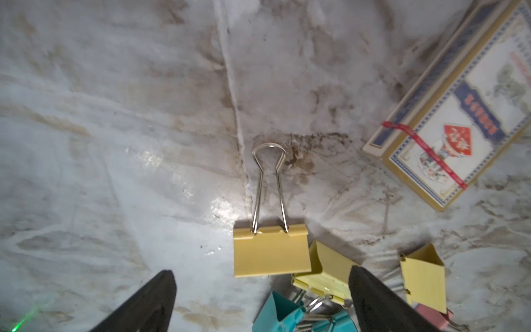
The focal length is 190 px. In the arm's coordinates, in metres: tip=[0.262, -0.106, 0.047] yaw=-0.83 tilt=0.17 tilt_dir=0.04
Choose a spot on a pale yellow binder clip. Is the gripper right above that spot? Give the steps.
Pale yellow binder clip: pixel (271, 248)
Where the gripper would land: (257, 238)
Error right in the picture ≈ 0.009 m
Error up in the picture ≈ -0.005 m
Picture right, in the arm's axes = (cos(yaw), sin(yaw)) = (cos(-0.83), sin(-0.83)) = (0.675, -0.738)
Picture up, in the arm's axes = (-sin(yaw), cos(yaw)) = (0.738, 0.675)
Move = error right × picture right + error up × picture up = 0.009 × (0.675, -0.738) + (-0.005) × (0.738, 0.675) = (0.002, -0.010) m
Target = tip + move = (0.262, -0.106) + (0.002, -0.010) = (0.264, -0.116) m
Distance to move = √(0.002² + (-0.010)²) = 0.010 m
Lined up (within 0.02 m)? 0.010 < 0.02, so yes
